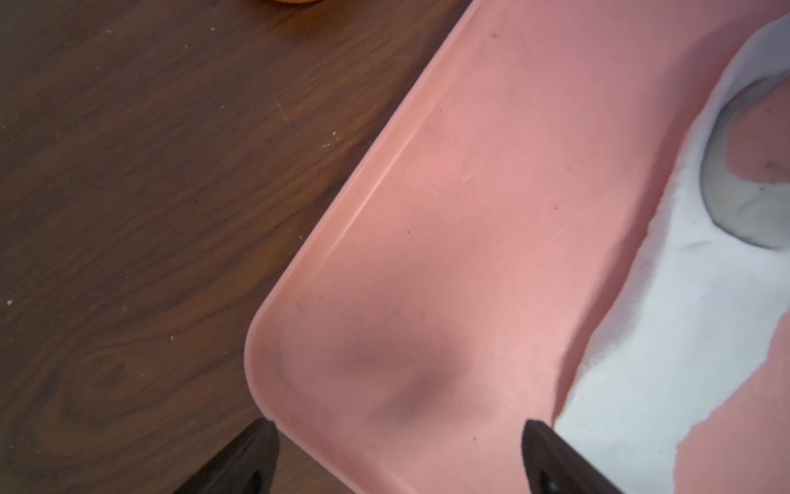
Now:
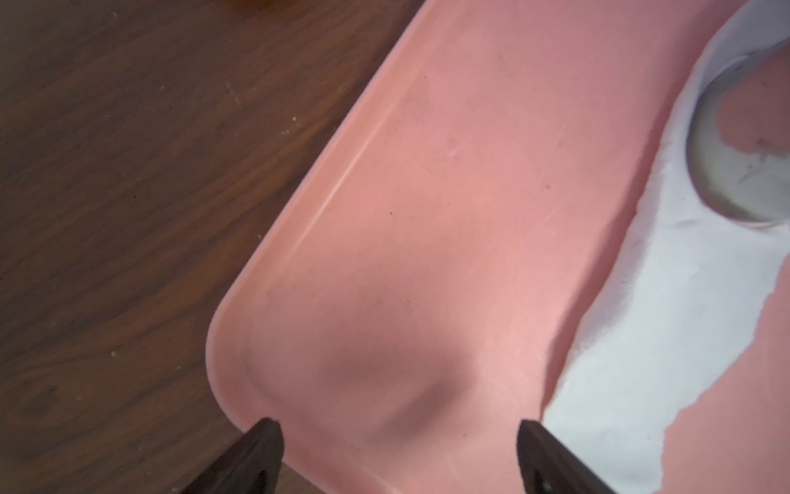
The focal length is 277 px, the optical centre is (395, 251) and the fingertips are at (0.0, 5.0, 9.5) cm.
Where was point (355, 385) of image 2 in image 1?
[374, 387]
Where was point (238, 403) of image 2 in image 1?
[269, 398]
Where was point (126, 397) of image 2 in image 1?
[181, 376]
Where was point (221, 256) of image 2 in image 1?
[266, 257]
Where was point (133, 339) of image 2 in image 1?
[189, 325]
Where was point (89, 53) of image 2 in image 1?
[164, 79]
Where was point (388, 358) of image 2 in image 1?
[403, 364]
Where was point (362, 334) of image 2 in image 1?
[383, 338]
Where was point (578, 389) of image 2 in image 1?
[588, 402]
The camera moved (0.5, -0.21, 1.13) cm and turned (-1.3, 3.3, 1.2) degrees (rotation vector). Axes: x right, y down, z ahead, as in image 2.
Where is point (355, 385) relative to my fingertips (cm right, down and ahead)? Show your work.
Match in image 1: (374, 387)
Lens distortion: small, but non-square pixels can throw off triangulation
Depth by eye ≈ 12.2 cm
Right of the camera ≈ -1.8 cm
Down from the camera ≈ 5.5 cm
Offset = (right, down, depth) - fingertips = (-1.8, 5.5, 12.2) - (0.0, 5.0, 9.5) = (-1.8, 0.5, 2.7) cm
Between the fingers? no
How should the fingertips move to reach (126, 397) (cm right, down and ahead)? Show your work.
Match in image 1: (181, 376)
Lens distortion: small
With the camera's turn undone = (181, 376) rotated by (1.3, -3.3, -1.2) degrees = (160, 379)
Disparity in x = 160 - 126 = 34 px
Pixels from centre = 160 - 395 = -235 px
Depth = (focal length · move right - pixels from centre · move ahead) / disparity = (277 · 0.5 - (-235) · 1.13) / 34 = (138.5 - (-265.55)) / 34 = 404.05 / 34 = 11.9 cm
Right of the camera ≈ -11.7 cm
Down from the camera ≈ 5.8 cm
Offset = (right, down, depth) - fingertips = (-11.7, 5.8, 11.9) - (0.0, 5.0, 9.5) = (-11.7, 0.8, 2.4) cm
Between the fingers? no
